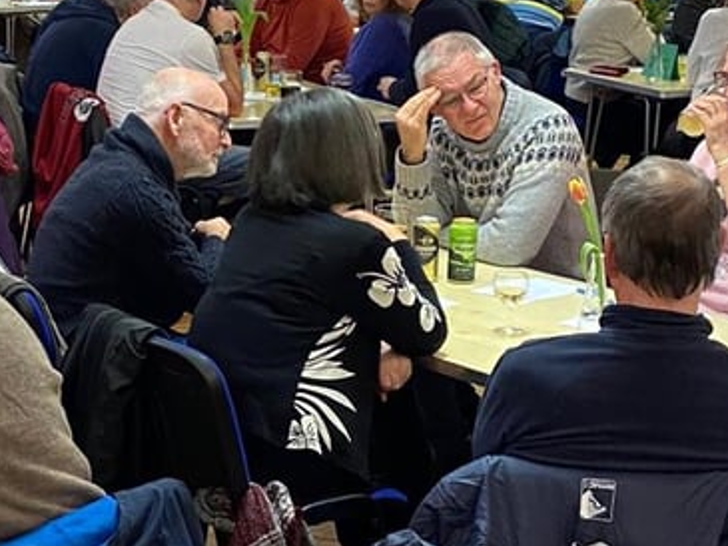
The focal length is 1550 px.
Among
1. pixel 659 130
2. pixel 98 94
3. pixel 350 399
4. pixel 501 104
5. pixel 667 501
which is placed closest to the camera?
pixel 667 501

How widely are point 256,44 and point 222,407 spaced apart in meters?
4.82

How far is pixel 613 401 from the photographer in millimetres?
2199

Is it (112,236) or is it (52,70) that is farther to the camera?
(52,70)

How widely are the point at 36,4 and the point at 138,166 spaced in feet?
19.0

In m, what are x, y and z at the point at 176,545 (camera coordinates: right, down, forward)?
(-0.25, 0.37, 2.08)

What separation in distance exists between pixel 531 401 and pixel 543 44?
5.80 metres

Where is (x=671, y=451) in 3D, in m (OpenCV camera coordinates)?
(0.42, 0.25, 2.19)

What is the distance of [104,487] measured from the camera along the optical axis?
8.52ft

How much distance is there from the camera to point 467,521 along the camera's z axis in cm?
225

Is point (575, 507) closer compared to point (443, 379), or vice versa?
point (575, 507)

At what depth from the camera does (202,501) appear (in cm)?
263

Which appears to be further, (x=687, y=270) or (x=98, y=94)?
(x=98, y=94)

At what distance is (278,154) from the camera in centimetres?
291

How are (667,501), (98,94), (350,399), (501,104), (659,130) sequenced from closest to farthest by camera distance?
(667,501) → (350,399) → (501,104) → (98,94) → (659,130)

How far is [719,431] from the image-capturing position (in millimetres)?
2198

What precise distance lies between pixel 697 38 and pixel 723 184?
3.12m

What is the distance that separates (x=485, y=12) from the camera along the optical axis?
23.8 ft

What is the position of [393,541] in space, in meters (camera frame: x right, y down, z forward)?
(0.04, 0.38, 2.24)

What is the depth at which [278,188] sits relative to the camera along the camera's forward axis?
2.90m

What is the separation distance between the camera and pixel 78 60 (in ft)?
18.1

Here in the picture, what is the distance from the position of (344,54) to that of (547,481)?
16.5 ft

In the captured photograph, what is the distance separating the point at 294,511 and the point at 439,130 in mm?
1639
